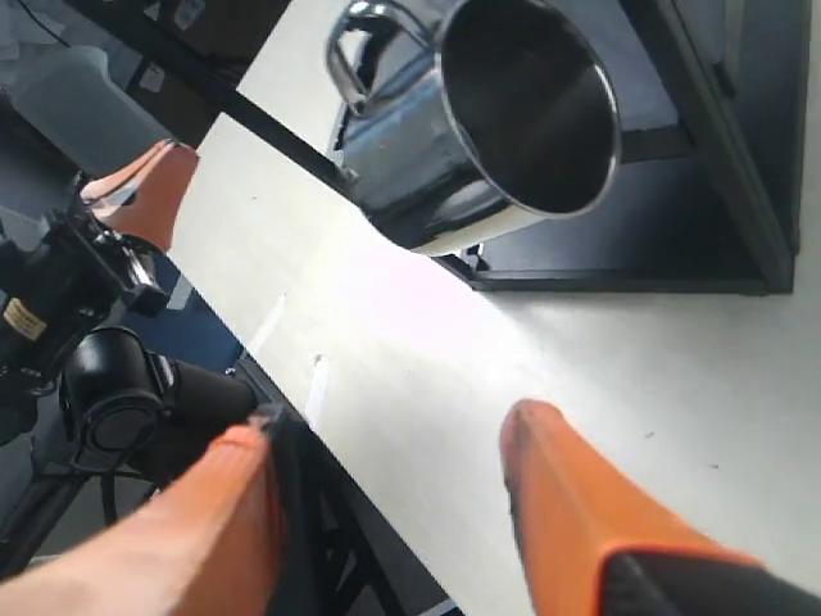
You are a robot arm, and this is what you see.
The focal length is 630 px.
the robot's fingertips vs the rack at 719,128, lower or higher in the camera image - lower
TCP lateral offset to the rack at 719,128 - right: 12.6 centimetres
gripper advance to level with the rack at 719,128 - 15.7 centimetres
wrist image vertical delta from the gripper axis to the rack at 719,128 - up: 4.0 centimetres
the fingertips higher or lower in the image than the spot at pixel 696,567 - higher
